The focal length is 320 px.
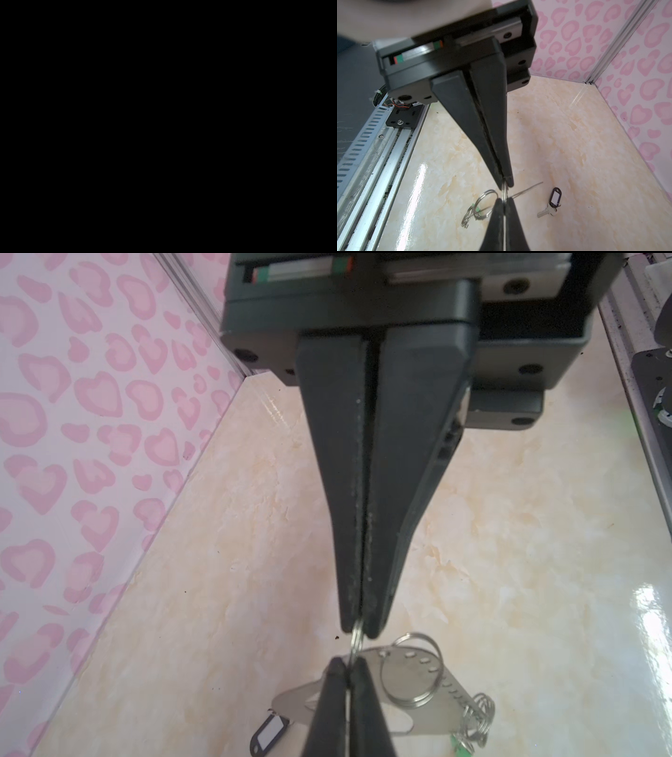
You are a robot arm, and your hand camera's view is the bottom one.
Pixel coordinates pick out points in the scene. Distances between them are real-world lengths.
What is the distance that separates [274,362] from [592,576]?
330 millimetres

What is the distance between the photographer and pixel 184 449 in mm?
683

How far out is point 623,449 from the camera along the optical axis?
33.0cm

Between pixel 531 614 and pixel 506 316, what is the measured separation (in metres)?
0.284

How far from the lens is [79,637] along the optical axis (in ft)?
1.705

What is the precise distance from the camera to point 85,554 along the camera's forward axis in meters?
0.528

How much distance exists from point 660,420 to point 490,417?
0.347 m

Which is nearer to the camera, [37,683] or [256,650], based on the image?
[256,650]

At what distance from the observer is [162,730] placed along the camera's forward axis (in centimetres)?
38.3

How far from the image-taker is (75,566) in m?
0.515

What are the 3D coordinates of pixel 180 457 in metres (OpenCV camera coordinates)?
(-0.327, -0.094, 0.677)

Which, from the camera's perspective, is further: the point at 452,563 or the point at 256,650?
the point at 256,650

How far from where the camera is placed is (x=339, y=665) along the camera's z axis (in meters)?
0.090

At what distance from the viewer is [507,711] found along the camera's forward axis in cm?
26.1

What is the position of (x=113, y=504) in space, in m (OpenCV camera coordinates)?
(-0.387, -0.002, 0.564)

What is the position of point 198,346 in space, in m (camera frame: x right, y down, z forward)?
(-0.311, -0.336, 0.716)

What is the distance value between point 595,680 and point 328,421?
1.002 ft

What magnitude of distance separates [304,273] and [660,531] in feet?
1.218

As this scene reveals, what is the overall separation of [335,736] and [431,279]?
9.8cm

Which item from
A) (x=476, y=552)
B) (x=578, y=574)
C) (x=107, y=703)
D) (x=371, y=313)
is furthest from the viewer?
(x=107, y=703)

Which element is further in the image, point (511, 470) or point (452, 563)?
point (511, 470)

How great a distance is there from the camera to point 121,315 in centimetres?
57.4

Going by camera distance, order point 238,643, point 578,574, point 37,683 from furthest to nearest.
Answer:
point 37,683 → point 238,643 → point 578,574
